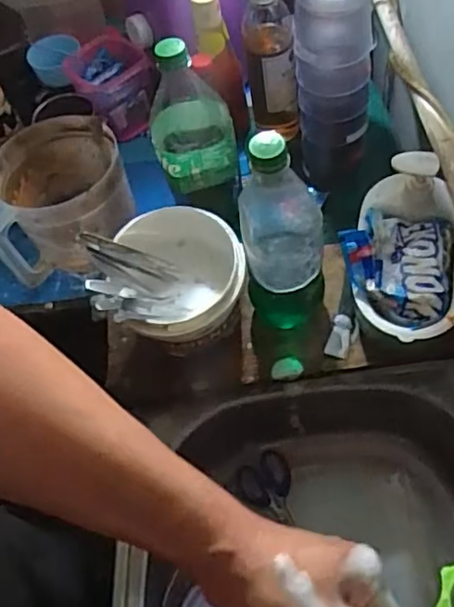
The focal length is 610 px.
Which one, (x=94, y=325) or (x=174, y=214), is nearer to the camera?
(x=174, y=214)

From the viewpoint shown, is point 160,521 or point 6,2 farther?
point 6,2

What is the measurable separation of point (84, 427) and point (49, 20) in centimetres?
86.8

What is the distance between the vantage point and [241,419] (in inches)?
31.32

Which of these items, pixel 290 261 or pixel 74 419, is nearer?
pixel 74 419

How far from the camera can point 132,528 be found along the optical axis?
1.248ft

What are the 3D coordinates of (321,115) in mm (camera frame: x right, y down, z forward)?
(111, -219, 680)

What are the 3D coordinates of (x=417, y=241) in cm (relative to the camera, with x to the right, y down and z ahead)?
(20.2, -6.5, 62.5)

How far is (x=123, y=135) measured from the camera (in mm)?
870

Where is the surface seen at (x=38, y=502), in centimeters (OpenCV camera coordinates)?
(-10.8, 11.3, 38.5)

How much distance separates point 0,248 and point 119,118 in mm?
288

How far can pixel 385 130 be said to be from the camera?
2.554 ft

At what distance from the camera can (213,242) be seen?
2.135 ft

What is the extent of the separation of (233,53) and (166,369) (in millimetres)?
405

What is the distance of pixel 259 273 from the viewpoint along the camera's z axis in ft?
1.89

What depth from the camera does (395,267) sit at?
0.62 m

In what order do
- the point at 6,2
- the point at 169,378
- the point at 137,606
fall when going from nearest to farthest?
the point at 137,606 < the point at 169,378 < the point at 6,2

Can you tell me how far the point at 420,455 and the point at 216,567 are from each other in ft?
1.43

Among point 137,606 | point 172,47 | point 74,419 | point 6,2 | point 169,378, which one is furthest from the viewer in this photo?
point 6,2

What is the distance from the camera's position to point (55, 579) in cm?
72.1

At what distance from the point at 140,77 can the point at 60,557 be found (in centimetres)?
60.8

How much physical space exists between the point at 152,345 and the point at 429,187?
346mm

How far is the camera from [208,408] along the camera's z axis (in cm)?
67.8
